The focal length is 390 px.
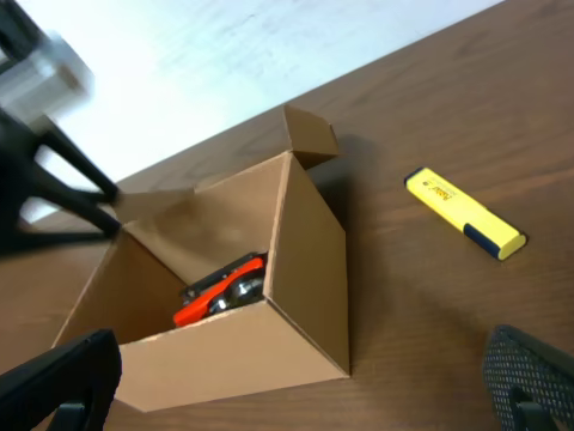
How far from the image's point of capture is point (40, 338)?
0.529 m

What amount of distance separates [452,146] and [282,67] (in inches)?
13.22

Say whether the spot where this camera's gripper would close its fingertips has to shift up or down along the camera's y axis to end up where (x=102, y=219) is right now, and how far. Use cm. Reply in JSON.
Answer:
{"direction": "up", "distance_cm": 3.2}

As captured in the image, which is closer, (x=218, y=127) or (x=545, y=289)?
(x=545, y=289)

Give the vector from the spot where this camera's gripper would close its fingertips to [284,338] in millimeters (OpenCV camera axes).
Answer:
(-4, 36, 129)

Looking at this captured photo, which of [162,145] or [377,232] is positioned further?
[162,145]

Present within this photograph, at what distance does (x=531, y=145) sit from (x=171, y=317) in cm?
35.7

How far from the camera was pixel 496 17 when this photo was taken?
46.8cm

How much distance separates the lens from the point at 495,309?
232 mm

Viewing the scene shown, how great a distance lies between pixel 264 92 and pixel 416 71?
9.86 inches

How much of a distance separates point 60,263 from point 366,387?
0.624 m

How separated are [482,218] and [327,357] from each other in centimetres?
14.1

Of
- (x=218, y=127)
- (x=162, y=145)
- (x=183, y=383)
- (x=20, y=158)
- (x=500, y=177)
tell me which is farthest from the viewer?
(x=162, y=145)

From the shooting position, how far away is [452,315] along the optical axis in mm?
244

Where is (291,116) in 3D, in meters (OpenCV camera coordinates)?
(0.004, -0.081, 0.320)

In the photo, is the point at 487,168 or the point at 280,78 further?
the point at 280,78

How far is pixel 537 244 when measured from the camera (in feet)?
0.805

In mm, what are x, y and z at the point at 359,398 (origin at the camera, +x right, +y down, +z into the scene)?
(45, 114, 240)

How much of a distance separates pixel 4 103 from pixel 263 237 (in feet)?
0.710

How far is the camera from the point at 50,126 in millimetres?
264

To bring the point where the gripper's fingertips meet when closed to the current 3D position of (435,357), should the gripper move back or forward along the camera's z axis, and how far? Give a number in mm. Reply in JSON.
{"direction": "forward", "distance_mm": 137}

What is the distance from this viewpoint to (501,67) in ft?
1.298

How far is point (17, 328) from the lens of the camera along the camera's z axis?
59.1 centimetres

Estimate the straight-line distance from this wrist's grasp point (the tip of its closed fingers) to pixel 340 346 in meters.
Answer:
0.173

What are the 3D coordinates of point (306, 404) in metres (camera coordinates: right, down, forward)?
(0.013, 0.125, 0.257)

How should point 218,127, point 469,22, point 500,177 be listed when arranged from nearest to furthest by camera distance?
point 500,177 → point 469,22 → point 218,127

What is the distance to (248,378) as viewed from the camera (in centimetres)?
26.8
